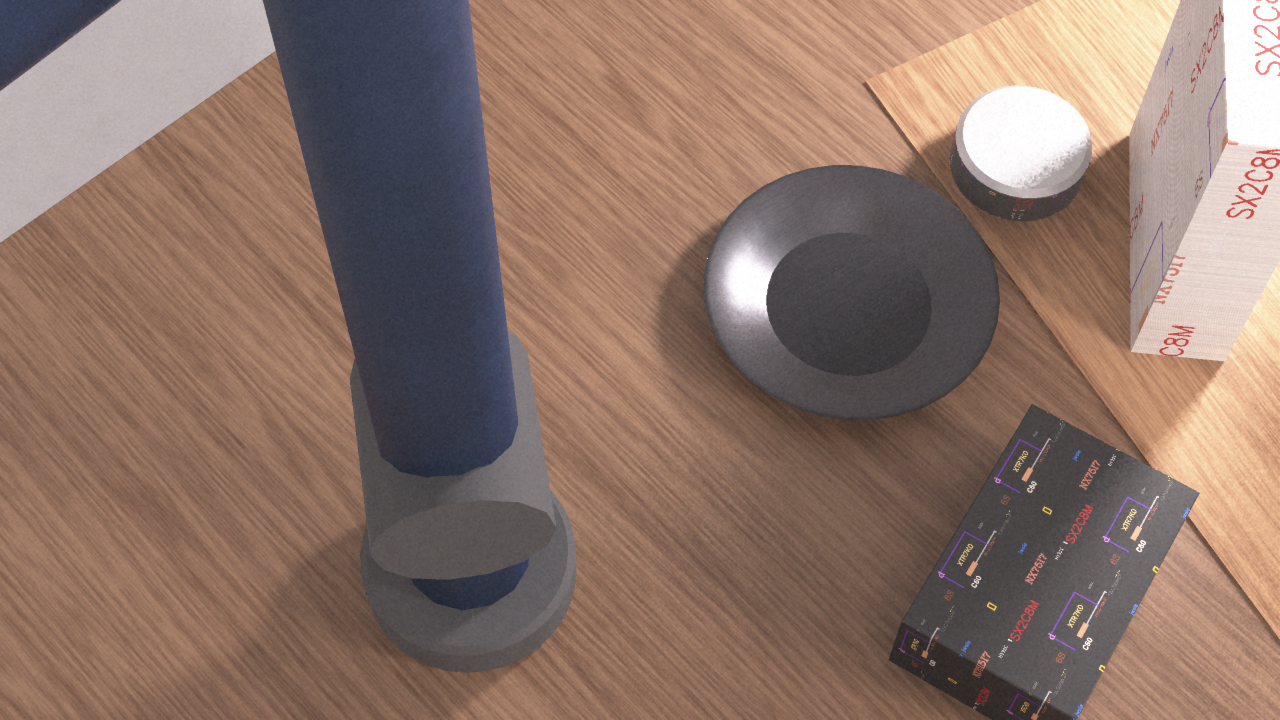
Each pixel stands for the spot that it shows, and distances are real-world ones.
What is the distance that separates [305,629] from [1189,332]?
0.54m

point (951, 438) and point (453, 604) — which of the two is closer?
point (453, 604)

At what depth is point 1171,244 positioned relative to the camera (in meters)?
1.15

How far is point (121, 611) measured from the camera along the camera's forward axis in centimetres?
114.9

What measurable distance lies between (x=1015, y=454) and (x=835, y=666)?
155 millimetres

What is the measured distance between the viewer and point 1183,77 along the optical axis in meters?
1.16

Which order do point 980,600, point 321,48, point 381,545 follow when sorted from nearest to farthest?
point 321,48 < point 381,545 < point 980,600

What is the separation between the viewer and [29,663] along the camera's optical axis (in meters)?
1.13

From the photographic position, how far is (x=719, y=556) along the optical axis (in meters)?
1.17

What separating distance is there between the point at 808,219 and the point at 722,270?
70 millimetres

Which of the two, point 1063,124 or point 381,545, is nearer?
point 381,545

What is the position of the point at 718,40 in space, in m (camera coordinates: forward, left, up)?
(1.344, -0.052, 0.211)

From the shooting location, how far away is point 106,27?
2.51m

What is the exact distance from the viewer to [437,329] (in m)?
0.84

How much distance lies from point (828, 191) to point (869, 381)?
13.1 centimetres

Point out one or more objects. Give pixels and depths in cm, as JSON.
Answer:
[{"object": "box", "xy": [1042, 574], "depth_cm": 109.9}, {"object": "can", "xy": [1020, 153], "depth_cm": 125.9}]

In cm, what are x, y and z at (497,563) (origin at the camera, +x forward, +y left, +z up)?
(102.8, 7.2, -10.3)

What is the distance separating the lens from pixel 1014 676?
42.16 inches
